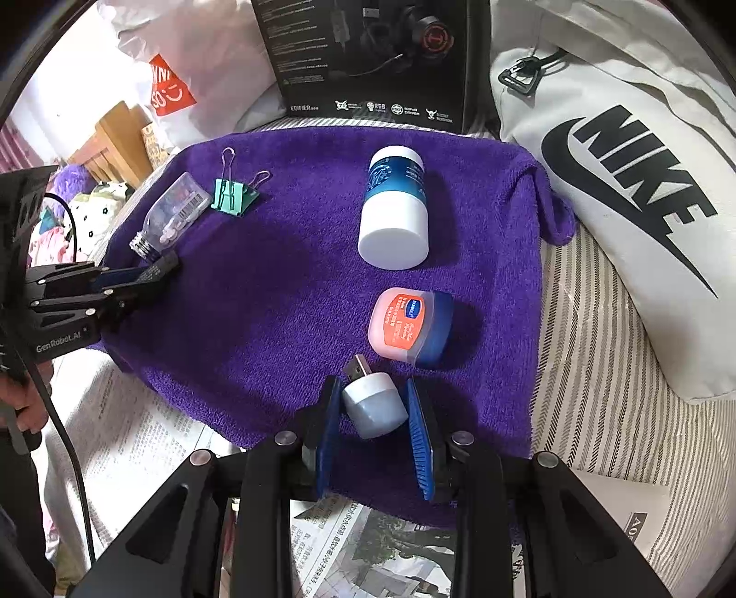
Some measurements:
the point at (x=276, y=87) depth (from camera): 24.3 centimeters
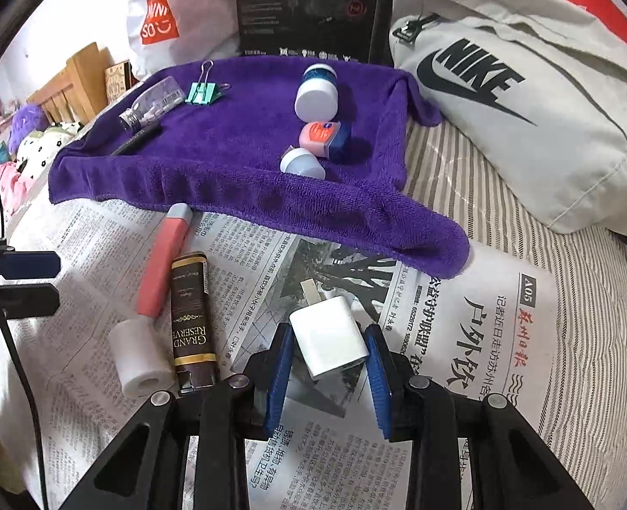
the point at (x=177, y=401) depth (from camera): 6.7 centimeters
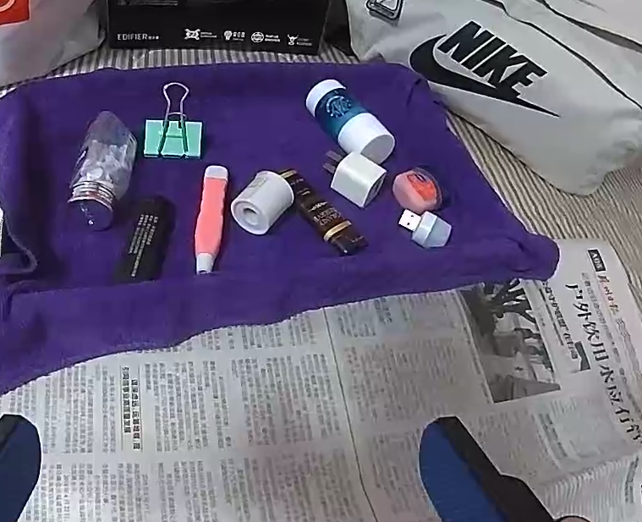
the point at (x=216, y=154) depth (from camera): 37.3 centimeters
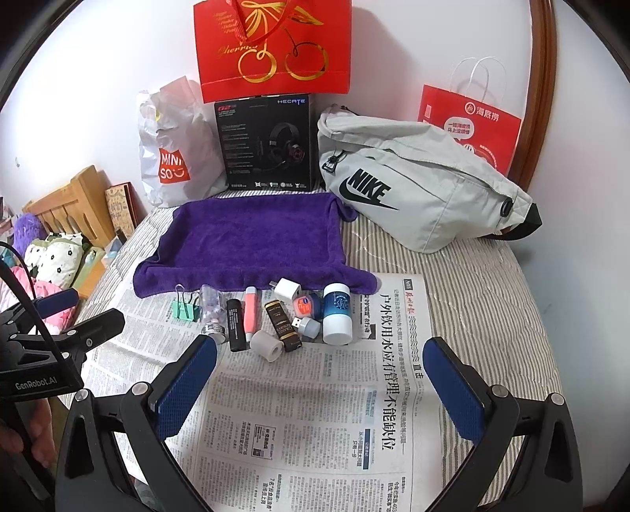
the point at (x=301, y=125) depth (from camera): 43.4 centimeters
